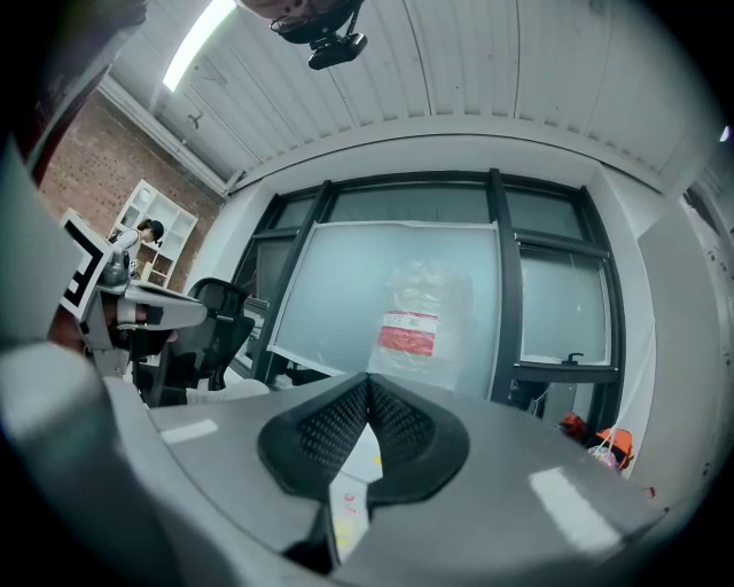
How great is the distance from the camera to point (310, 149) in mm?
1575

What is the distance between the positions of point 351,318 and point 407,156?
4.873 feet

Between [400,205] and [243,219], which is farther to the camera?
[243,219]

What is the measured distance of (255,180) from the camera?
78.82 inches

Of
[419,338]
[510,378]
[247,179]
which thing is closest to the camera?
[419,338]

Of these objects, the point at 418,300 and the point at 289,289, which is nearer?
the point at 418,300

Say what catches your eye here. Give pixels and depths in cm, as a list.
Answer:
- big bottle (422, 322): 41.2 cm

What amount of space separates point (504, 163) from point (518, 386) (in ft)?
5.550

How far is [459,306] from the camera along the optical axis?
1.368 ft

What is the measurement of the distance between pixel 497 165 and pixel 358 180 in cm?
135.3

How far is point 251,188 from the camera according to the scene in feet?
6.585

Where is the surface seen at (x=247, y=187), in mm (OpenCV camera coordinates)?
(-1879, -1583, 2119)

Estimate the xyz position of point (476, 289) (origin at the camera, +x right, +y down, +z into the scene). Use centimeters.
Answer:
(68.8, -0.4, 101.1)

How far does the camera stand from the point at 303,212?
1.998 meters

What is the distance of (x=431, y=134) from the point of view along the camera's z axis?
43.99 inches

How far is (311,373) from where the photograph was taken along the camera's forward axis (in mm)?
1263

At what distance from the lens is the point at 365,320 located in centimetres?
117.9

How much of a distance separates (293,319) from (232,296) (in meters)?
0.711
